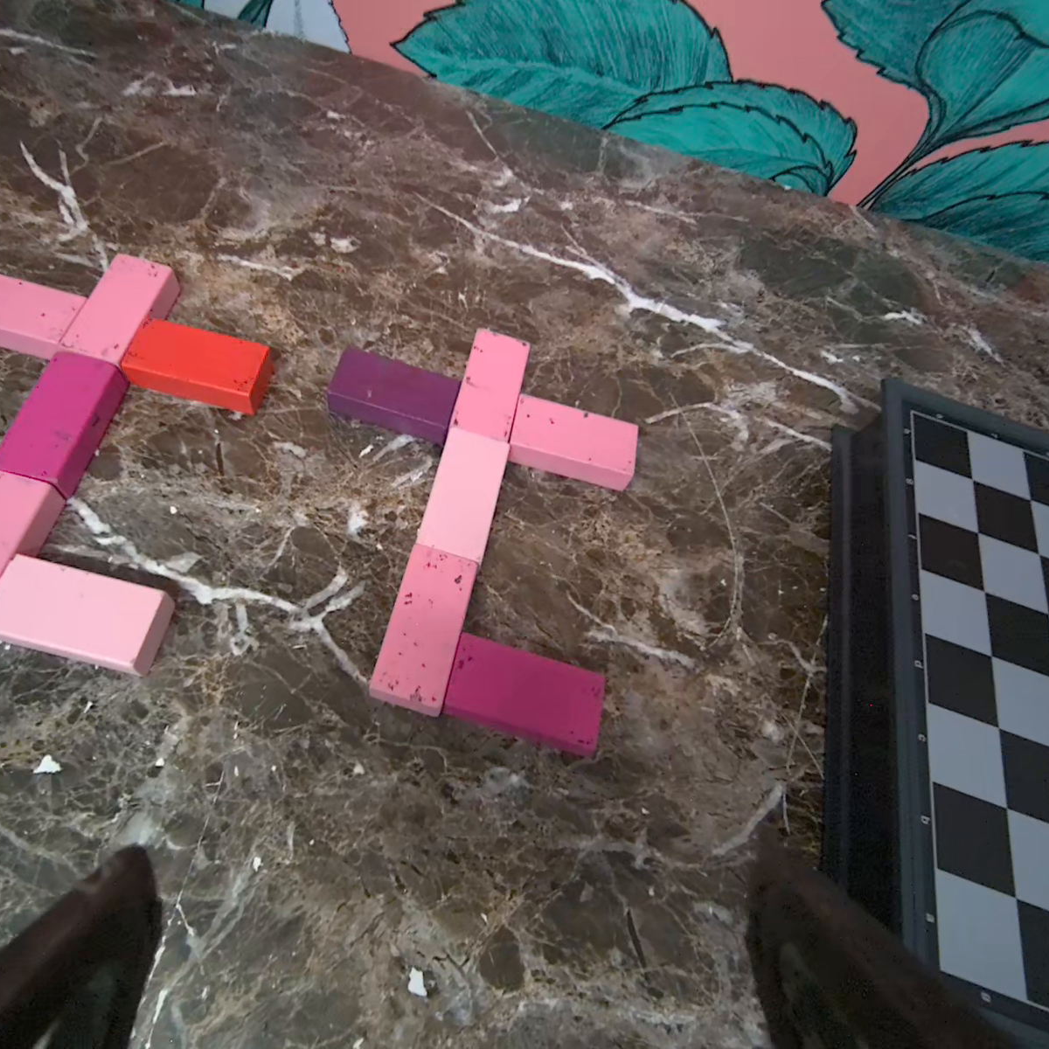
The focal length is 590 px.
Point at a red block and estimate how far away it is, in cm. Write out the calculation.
Position in the image: (184, 362)
Endpoints: (129, 348), (269, 382)
Span in the image = √((269 - 129)² + (382 - 348)²) = 144 px
Actual span ≈ 6.5 cm
Depth = focal length · actual span / span in the image = 590 · 6.5 / 144 = 26.6 cm
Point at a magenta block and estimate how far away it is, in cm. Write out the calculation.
Position in the image: (50, 446)
Endpoints: (31, 478), (94, 357)
Span in the image = √((94 - 31)² + (478 - 357)²) = 136 px
Actual span ≈ 5.9 cm
Depth = focal length · actual span / span in the image = 590 · 5.9 / 136 = 25.6 cm
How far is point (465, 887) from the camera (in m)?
0.213
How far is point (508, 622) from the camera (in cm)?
25.6
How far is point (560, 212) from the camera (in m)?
0.369
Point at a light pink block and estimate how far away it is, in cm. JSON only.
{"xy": [73, 614], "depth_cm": 22.2}
